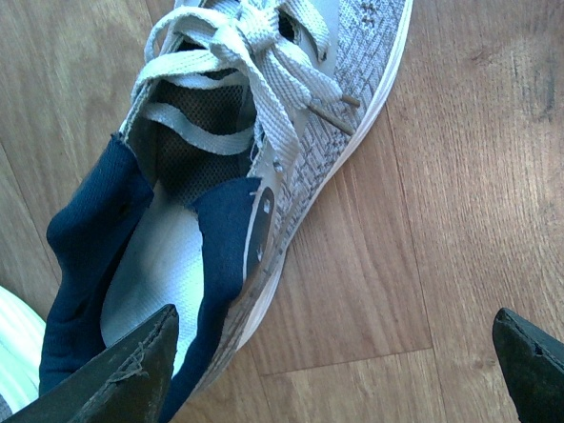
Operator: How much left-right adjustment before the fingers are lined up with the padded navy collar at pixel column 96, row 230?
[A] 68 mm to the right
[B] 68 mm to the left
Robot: B
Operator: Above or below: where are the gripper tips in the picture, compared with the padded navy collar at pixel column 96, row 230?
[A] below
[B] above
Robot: A
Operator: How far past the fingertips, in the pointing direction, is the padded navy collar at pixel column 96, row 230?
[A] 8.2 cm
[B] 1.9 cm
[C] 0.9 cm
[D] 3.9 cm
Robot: B
